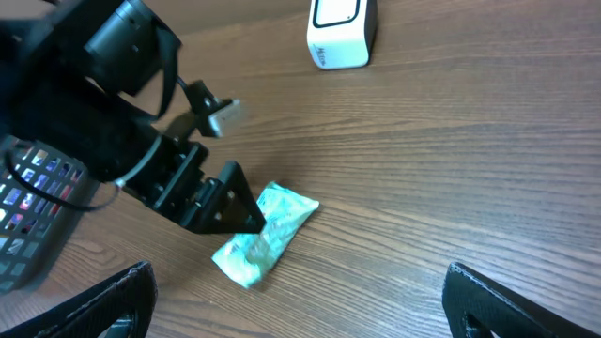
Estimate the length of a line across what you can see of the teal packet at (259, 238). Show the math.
True span ≈ 12.3 cm
Edge pixels: (230, 278), (295, 193)
Span in the image = √((295 − 230)² + (278 − 193)²) = 107 px
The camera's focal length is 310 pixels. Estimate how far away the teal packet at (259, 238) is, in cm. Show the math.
Depth = focal length × true span ÷ span in the image = 310 × 12.3 ÷ 107 = 35.6 cm
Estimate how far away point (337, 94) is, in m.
0.45
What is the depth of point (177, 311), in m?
0.39
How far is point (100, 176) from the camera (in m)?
0.24
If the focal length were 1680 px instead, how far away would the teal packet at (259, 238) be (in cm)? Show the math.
Depth = focal length × true span ÷ span in the image = 1680 × 12.3 ÷ 107 = 193.1 cm
